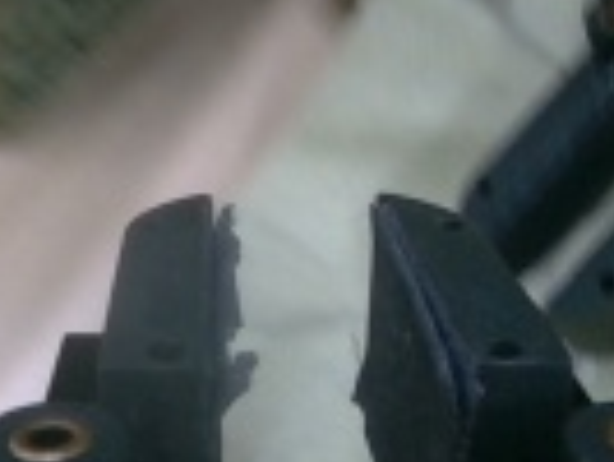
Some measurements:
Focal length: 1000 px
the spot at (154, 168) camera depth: 18.9 cm
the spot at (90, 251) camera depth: 17.4 cm
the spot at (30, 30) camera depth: 17.2 cm
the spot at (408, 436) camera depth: 8.9 cm
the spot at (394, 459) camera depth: 9.3 cm
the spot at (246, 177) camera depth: 19.3 cm
